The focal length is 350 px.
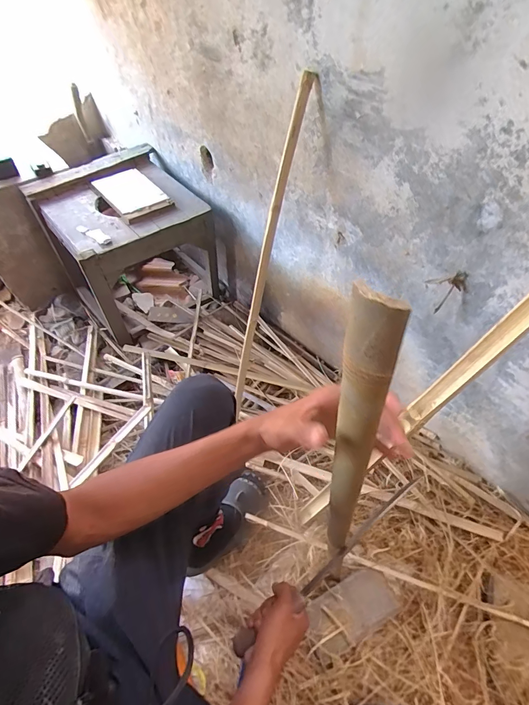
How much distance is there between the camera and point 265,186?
917 millimetres

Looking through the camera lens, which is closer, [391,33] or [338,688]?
[391,33]

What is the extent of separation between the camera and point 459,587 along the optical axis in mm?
765

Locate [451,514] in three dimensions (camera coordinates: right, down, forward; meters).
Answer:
(0.458, 0.397, 0.864)

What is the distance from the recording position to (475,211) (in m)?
0.58

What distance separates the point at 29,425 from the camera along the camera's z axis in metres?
1.01

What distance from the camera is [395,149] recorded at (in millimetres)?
617

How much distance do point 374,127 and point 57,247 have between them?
0.99 m

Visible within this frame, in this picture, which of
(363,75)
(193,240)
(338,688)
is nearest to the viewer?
(363,75)

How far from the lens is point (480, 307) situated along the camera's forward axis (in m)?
0.67

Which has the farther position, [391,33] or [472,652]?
[472,652]

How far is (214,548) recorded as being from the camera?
2.711 feet

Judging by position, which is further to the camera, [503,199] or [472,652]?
[472,652]

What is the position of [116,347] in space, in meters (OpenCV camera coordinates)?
(-0.500, -0.018, 1.191)

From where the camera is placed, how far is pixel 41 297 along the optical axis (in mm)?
1245

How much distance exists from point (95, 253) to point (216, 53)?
1.809ft

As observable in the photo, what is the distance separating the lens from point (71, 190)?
41.32 inches

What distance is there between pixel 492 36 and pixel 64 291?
1.31m

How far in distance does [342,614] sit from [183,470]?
577mm

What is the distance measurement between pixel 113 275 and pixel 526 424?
1.08 metres

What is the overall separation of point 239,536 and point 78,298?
100.2 centimetres

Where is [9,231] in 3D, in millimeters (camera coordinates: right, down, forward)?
(-775, -368, 1071)

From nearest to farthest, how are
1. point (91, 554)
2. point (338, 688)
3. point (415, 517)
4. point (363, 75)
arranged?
point (91, 554), point (363, 75), point (338, 688), point (415, 517)
